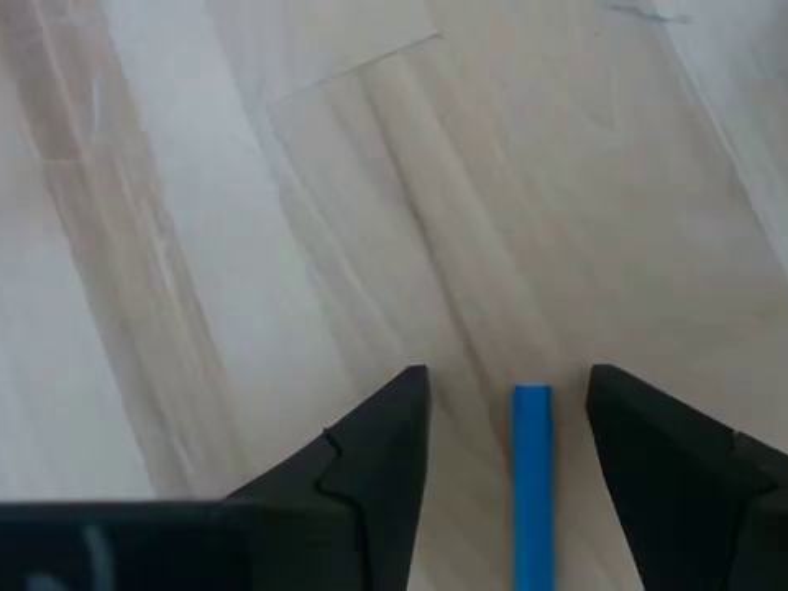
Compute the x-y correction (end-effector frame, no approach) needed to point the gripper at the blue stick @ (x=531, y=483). To face the blue stick @ (x=531, y=483) head-on, the hand should translate 0.2 centimetres right and 1.3 centimetres down.
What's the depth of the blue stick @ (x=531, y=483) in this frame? The distance from the camera to the blue stick @ (x=531, y=483) is 10.2 centimetres.
